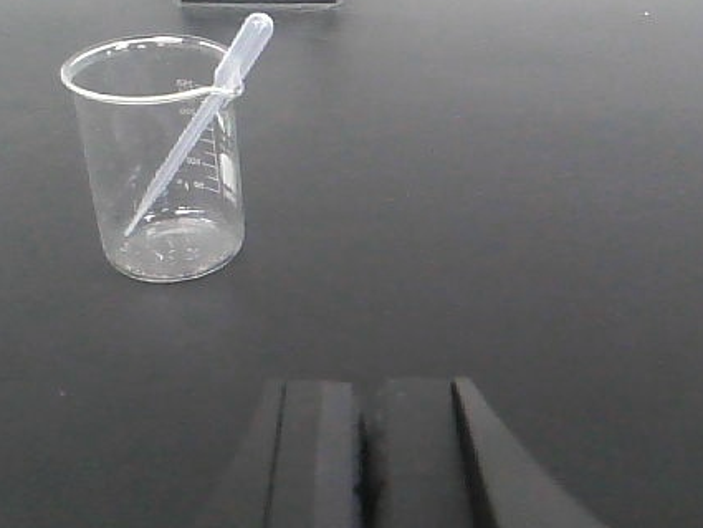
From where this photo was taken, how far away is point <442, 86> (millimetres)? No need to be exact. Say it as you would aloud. five hundred ninety-nine millimetres
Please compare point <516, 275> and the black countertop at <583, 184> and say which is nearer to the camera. point <516, 275>
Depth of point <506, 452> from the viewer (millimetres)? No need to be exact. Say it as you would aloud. ninety-six millimetres
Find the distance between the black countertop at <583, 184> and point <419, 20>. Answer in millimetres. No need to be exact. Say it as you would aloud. three hundred eleven millimetres
